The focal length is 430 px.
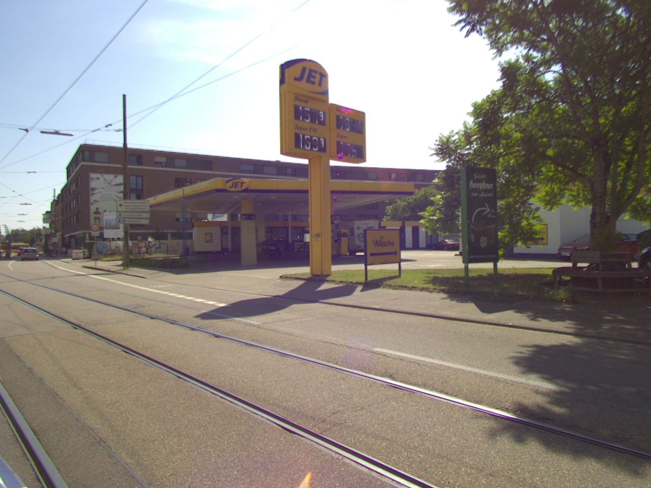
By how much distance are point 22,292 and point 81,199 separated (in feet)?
198

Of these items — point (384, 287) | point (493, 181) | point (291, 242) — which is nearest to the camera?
point (493, 181)

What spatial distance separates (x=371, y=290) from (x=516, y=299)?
407 centimetres

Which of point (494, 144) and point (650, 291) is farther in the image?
point (494, 144)

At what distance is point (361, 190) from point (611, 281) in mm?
21488

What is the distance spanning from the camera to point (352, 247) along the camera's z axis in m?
35.7

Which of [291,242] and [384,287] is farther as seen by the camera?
[291,242]

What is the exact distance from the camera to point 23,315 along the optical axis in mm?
9727

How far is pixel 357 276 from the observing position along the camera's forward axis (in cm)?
1553

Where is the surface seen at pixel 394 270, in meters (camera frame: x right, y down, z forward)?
(2.83, 1.04, 17.62)

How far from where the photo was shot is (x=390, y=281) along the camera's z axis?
44.0 ft

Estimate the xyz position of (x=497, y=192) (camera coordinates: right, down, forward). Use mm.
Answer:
(4841, -1408, 12111)

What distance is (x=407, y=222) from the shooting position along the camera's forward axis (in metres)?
61.3

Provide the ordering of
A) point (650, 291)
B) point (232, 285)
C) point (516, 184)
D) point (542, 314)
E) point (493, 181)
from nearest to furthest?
point (542, 314) → point (650, 291) → point (493, 181) → point (516, 184) → point (232, 285)

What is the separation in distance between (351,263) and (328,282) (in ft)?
39.9

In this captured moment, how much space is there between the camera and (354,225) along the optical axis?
1384 inches

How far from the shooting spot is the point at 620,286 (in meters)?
10.2

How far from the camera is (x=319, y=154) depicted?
52.8ft

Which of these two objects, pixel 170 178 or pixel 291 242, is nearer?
pixel 291 242

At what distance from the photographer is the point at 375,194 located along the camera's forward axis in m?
31.3

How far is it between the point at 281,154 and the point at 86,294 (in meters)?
8.04

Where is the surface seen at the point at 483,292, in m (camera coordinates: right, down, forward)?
(3.97, 1.19, 10.79)

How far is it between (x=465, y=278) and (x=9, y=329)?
11.5 m
